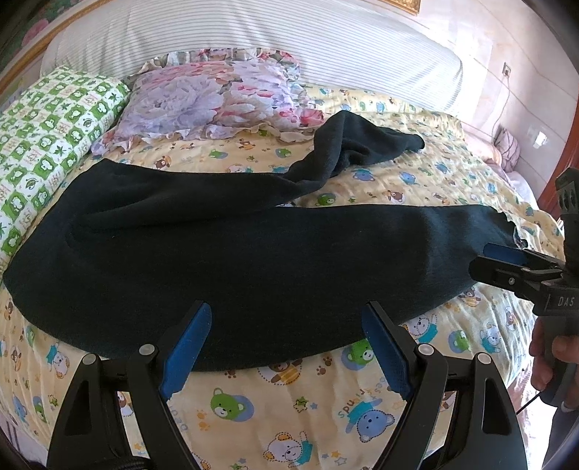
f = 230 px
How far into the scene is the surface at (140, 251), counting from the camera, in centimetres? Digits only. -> 17.8
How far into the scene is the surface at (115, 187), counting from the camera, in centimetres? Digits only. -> 20.5
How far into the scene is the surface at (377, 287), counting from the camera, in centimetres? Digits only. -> 16.9
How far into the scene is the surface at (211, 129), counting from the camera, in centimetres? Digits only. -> 34.9
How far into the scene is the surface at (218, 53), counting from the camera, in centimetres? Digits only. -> 40.0
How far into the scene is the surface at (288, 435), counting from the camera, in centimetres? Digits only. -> 11.1
